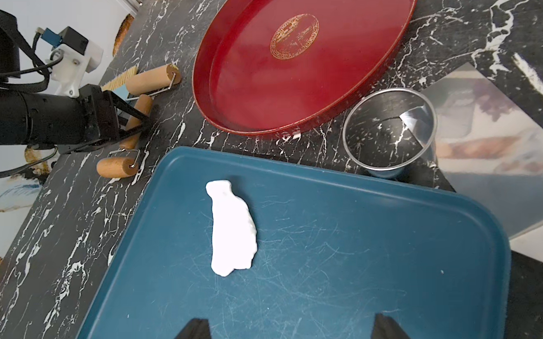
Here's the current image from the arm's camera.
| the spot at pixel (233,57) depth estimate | 42 cm |
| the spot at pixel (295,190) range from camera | 27 cm |
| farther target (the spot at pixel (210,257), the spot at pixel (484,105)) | the spot at pixel (210,257) |
